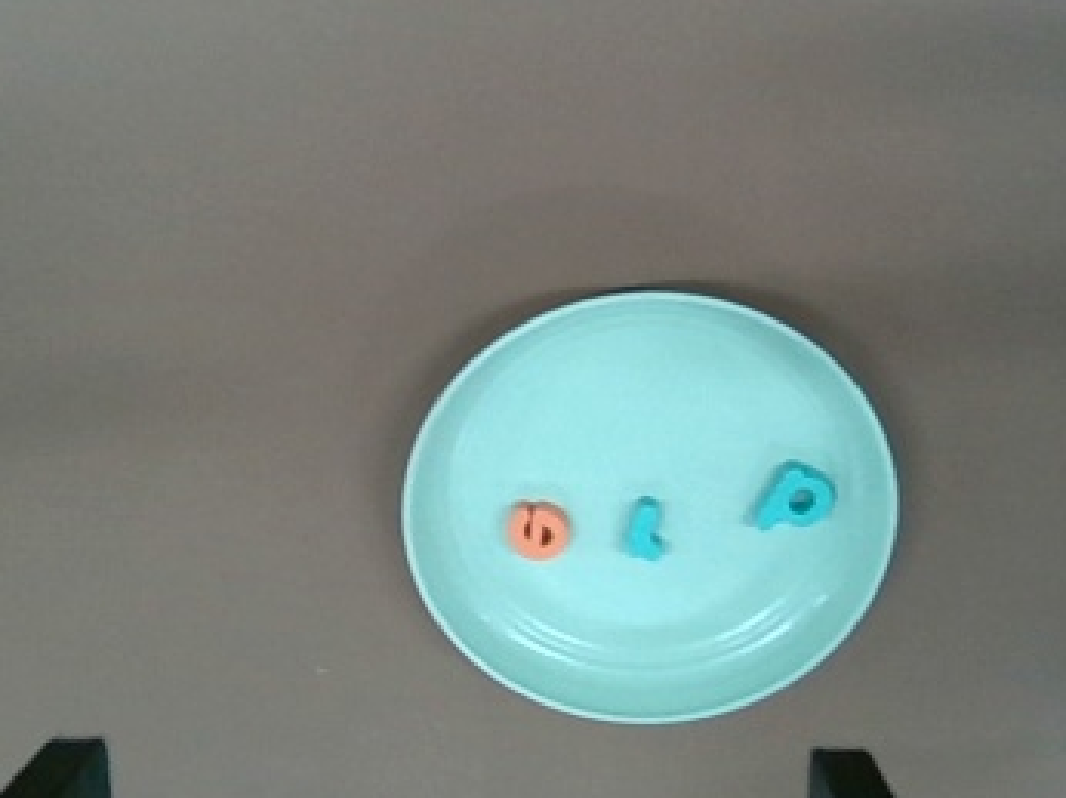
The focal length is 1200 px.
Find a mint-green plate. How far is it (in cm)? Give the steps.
Location: (660, 395)
Opposite edges: (402, 508), (895, 508)
Size in pixels = 895 - 402 = 493 px
Real size ≈ 19.7 cm
Distance = focal length * real size / size in pixels = 1200 * 19.7 / 493 = 48.0 cm
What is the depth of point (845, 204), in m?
0.45
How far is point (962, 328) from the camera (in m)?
0.47
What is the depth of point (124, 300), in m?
0.47
